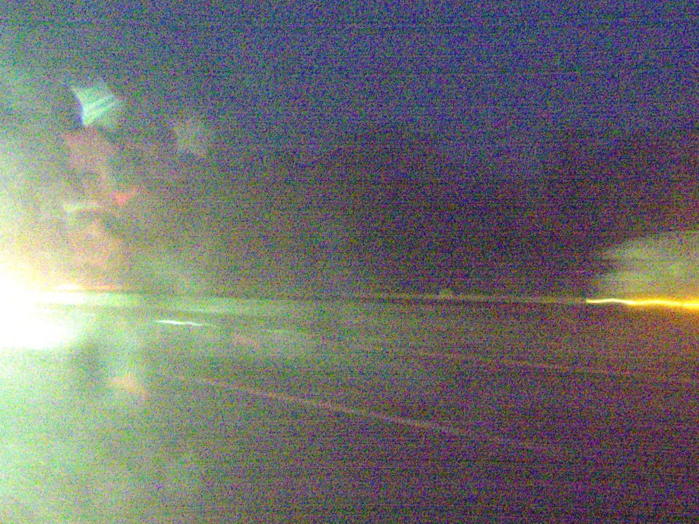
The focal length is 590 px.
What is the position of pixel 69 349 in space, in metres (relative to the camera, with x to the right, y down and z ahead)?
(-5.56, 1.68, 11.94)

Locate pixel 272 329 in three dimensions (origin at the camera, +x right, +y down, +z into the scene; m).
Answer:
(-1.83, 1.57, 14.24)

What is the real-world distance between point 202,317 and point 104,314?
546cm

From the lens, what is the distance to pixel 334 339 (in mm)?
12799

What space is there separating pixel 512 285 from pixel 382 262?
18.3 meters

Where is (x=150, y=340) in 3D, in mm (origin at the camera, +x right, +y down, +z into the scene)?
(-4391, 1688, 13229)

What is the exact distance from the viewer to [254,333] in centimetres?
1452

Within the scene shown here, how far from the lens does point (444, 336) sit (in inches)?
439

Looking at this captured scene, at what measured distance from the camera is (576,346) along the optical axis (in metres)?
9.44

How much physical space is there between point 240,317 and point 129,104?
46.6 ft

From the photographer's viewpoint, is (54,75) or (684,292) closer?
(54,75)

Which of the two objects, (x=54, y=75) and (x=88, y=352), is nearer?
(x=54, y=75)

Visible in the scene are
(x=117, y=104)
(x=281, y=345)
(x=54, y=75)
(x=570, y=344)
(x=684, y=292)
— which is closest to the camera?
(x=54, y=75)

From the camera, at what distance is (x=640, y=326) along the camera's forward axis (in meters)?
8.91

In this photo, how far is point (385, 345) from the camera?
38.0 ft

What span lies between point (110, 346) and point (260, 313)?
3762 mm

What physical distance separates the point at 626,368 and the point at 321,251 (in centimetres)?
6560

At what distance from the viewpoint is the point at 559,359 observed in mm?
9459

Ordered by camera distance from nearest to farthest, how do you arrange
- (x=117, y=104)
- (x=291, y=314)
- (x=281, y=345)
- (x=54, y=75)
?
(x=54, y=75) < (x=117, y=104) < (x=281, y=345) < (x=291, y=314)

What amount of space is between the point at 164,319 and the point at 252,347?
693 centimetres

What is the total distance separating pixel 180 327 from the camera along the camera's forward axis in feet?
53.2

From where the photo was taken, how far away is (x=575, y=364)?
911 centimetres

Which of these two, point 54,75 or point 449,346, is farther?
point 449,346
